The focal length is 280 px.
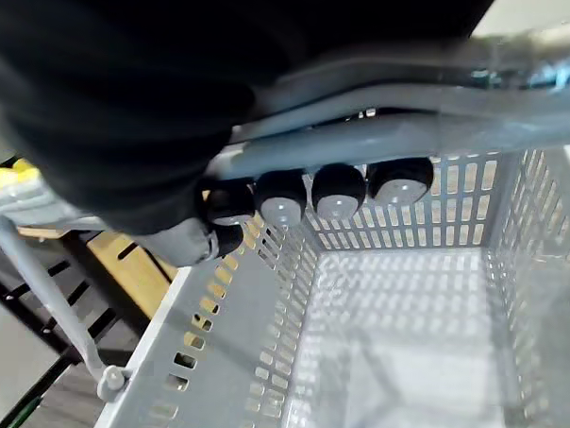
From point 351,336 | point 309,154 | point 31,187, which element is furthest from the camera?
point 351,336

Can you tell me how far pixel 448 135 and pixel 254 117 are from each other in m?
0.04

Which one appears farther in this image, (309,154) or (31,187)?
(31,187)

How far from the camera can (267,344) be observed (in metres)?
0.29

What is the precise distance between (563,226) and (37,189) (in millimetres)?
236

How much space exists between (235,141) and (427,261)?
330mm

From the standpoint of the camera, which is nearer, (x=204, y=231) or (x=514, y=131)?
(x=514, y=131)

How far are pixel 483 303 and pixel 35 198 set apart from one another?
1.199 ft

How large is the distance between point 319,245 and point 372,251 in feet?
0.23

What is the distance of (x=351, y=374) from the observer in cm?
30.2

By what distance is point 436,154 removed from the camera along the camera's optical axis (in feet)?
0.23

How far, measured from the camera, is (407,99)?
62mm

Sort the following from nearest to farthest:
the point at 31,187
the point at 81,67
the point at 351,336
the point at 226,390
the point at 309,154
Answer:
the point at 81,67 < the point at 309,154 < the point at 31,187 < the point at 226,390 < the point at 351,336

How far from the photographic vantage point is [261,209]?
84 mm

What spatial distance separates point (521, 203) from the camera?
0.731 ft

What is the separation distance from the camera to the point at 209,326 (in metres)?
0.22

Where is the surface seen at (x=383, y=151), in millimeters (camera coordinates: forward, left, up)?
(70, -24, 15)

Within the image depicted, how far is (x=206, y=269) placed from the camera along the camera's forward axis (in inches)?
9.50

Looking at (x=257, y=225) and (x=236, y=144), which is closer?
(x=236, y=144)

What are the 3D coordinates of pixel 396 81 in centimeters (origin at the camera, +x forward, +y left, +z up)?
(6.0, -2.3, 2.7)

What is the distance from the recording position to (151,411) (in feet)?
0.56

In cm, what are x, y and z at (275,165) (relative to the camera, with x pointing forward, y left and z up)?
(7.7, 0.3, 1.3)

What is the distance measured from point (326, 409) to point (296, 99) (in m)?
0.33
